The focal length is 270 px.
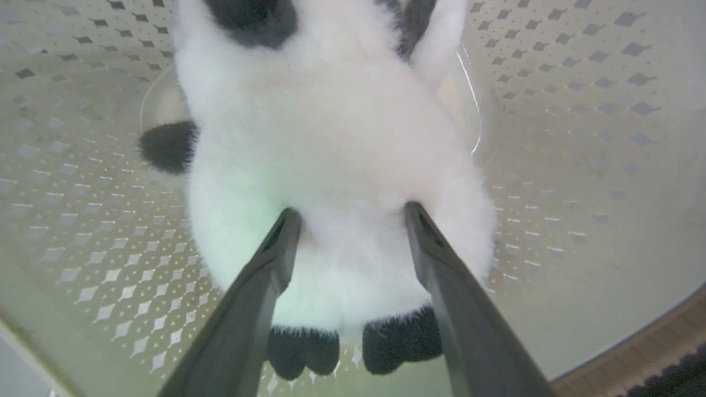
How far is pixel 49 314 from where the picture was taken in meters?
0.12

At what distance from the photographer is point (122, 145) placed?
0.18 metres

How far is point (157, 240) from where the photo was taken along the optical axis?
18.3 cm

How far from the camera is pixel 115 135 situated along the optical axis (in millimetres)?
181

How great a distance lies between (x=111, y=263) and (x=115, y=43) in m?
0.15

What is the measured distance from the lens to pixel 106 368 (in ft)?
0.41

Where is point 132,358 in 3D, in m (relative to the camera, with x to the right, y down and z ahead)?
(-0.111, 0.076, 0.132)

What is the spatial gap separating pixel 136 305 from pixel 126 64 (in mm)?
165

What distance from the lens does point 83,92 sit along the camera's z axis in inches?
6.55

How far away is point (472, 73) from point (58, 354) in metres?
0.31

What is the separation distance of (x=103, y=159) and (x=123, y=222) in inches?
1.71

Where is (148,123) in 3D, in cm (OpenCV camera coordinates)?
(-15.5, -6.5, 20.2)

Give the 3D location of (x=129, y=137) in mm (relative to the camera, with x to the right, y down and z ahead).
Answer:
(-160, -52, 191)

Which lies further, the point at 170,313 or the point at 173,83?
the point at 173,83

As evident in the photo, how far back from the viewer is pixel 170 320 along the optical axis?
154 millimetres

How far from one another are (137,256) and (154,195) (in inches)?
1.98

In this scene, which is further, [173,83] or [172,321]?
[173,83]

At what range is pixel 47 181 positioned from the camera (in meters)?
0.14

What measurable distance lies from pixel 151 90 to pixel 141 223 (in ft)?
0.34

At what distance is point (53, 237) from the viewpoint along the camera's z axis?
0.13m

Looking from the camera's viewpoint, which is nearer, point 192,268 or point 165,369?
point 165,369
